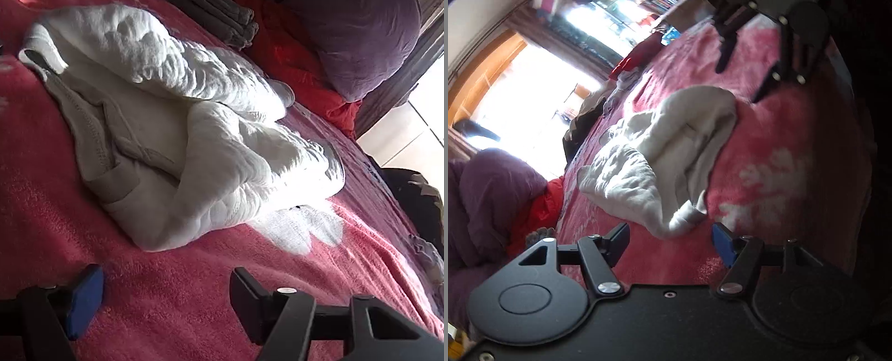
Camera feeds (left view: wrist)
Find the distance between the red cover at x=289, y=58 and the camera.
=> Roughly 30 inches from the viewpoint.
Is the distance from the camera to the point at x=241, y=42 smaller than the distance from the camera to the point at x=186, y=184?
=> No
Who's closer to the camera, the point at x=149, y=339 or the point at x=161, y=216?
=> It's the point at x=149, y=339.
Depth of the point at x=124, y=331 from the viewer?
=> I'd say 5 inches.
